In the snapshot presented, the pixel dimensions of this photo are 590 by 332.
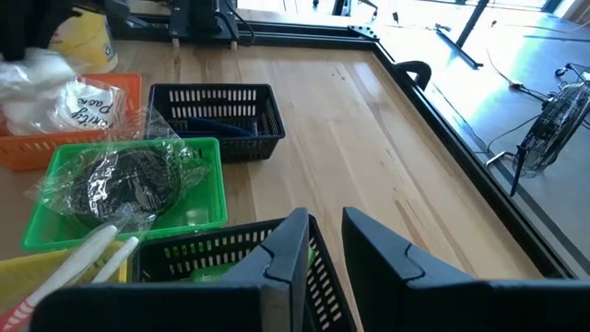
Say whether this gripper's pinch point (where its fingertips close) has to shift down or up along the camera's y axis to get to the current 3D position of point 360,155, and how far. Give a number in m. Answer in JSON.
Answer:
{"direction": "up", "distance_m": 0.033}

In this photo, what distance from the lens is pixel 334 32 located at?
687 millimetres

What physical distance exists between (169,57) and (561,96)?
71.87 inches

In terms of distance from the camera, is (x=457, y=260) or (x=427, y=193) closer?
(x=457, y=260)

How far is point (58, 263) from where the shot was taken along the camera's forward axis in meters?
0.218

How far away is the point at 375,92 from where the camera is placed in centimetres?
55.9

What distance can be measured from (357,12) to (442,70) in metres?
1.145

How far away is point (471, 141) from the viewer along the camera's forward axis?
196.2 centimetres

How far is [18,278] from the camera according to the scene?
0.700ft

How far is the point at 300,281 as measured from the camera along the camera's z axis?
74 mm

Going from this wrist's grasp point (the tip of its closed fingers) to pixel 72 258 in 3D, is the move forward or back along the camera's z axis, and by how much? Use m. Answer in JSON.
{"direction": "forward", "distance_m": 0.086}

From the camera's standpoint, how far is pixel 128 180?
0.285 meters

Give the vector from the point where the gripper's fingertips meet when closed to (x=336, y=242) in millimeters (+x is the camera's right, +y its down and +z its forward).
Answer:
(29, 67, 223)

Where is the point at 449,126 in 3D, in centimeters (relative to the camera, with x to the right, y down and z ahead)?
(24.6, -6.4, 49.2)

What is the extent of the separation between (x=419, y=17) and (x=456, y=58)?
80.9cm

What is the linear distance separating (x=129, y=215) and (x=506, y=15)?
15.995ft

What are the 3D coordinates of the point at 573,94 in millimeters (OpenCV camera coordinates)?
(1352, -349, 1457)

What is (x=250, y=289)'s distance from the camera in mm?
34

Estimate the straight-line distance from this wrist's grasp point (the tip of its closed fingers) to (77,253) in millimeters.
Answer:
186

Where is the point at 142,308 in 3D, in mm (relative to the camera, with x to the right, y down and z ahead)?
(-18, 16, 34)

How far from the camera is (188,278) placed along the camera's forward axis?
0.274 meters

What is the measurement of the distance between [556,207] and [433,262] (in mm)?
2155

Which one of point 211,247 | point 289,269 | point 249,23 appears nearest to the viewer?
point 289,269

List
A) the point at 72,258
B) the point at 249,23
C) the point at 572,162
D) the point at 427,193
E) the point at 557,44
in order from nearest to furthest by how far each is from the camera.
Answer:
the point at 72,258, the point at 427,193, the point at 249,23, the point at 572,162, the point at 557,44

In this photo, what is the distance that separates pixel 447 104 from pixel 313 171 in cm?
220.0

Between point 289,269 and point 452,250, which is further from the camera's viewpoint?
point 452,250

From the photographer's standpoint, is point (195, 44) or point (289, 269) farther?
point (195, 44)
